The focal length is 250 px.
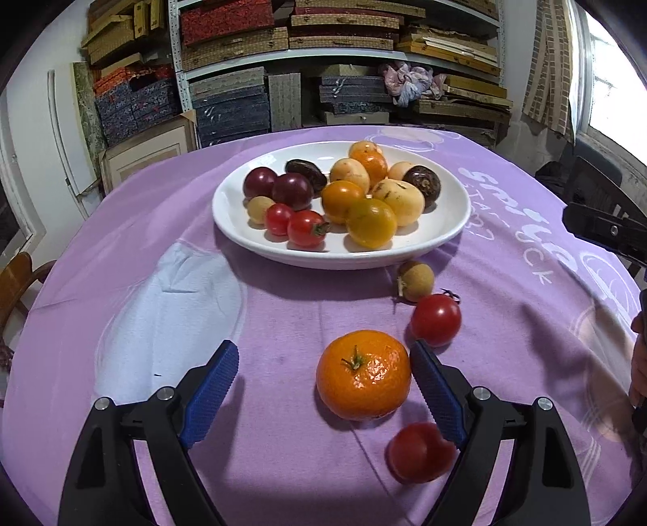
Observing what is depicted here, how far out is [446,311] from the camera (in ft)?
0.424

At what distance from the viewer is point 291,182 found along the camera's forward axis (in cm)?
21.7

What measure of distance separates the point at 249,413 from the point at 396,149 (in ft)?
1.110

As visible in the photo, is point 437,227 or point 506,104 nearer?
point 437,227

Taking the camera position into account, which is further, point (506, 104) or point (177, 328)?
point (506, 104)

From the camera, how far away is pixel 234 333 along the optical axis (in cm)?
15.6

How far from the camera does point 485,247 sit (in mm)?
207

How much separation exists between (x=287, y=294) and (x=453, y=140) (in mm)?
590

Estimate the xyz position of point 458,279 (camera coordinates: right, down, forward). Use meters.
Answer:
(0.106, 0.003, 0.179)

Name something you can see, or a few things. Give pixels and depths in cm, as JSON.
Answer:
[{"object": "longan", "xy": [415, 275], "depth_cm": 15.5}, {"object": "red tomato", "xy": [436, 320], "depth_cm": 12.9}, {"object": "white plate", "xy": [445, 239], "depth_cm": 15.7}, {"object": "mandarin", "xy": [363, 374], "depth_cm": 9.7}]

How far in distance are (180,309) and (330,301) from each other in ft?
0.378

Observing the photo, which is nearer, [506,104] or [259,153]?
[259,153]

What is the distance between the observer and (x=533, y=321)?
0.471ft

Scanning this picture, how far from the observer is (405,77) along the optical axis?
93.7 centimetres

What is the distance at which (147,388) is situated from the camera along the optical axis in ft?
0.394

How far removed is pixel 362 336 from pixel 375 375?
2.1 cm

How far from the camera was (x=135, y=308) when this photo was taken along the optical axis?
0.151m

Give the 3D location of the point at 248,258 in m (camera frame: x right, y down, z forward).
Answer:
(-0.065, -0.015, 0.205)
